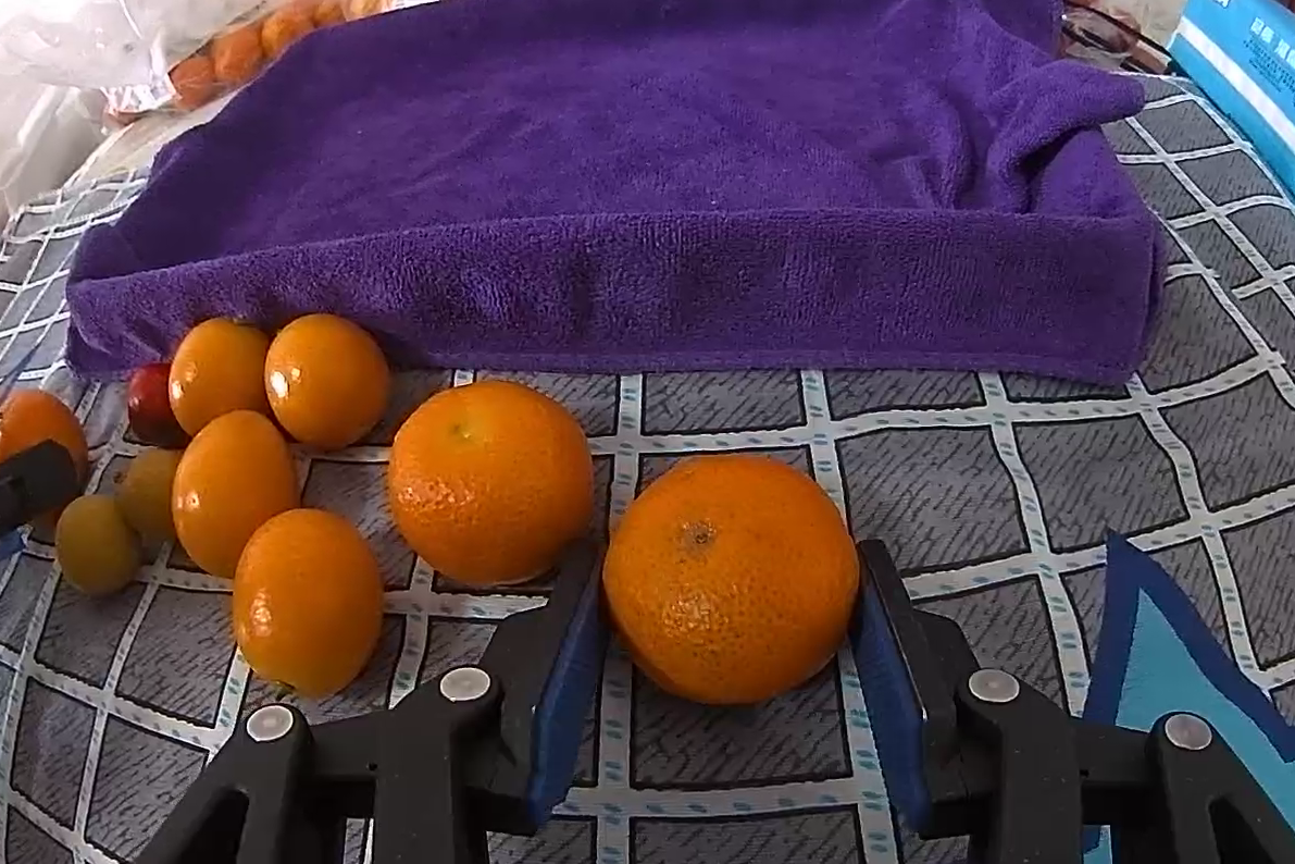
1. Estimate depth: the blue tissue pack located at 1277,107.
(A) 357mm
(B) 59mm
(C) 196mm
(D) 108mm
C
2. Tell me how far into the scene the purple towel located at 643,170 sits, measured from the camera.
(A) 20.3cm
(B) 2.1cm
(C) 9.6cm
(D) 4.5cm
A
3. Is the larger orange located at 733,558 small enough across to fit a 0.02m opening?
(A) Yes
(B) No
B
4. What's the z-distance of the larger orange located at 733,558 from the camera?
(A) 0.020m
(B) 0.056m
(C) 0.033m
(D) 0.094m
D
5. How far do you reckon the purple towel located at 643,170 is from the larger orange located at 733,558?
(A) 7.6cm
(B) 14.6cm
B
